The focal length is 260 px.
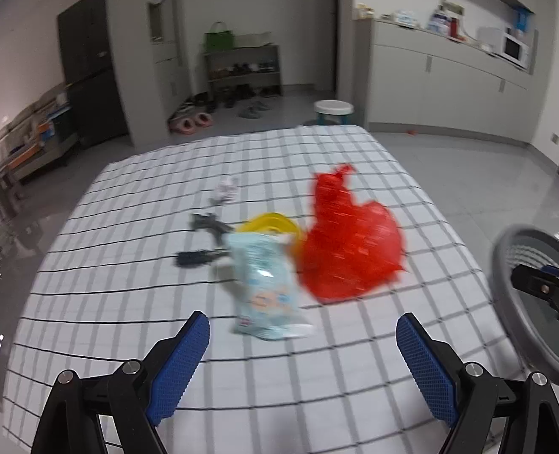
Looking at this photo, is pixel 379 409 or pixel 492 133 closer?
pixel 379 409

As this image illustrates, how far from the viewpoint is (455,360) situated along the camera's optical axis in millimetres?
64

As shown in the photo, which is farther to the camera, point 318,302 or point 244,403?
point 318,302

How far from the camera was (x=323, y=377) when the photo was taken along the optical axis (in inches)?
7.59

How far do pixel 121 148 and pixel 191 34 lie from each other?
146.9cm

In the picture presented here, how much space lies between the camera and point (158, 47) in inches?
60.16

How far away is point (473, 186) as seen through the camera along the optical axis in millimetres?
1164

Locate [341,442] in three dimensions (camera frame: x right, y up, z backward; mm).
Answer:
(44, -167, -146)

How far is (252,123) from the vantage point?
6.398 feet

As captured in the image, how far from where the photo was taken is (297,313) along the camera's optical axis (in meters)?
0.23

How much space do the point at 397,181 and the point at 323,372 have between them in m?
0.34

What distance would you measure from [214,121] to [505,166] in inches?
94.27

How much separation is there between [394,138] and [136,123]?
1.99 m

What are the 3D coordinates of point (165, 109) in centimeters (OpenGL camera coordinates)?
(-94.4, 96.0, -182.7)

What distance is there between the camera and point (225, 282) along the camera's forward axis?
28.0cm

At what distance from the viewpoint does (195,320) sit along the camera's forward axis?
99mm

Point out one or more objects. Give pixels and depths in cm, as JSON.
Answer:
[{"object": "pale blue wrapper", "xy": [266, 289], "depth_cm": 22.8}, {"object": "checked table", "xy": [134, 283], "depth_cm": 28.6}, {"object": "crumpled red bag", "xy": [348, 247], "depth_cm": 23.9}]

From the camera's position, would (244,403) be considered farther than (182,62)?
No
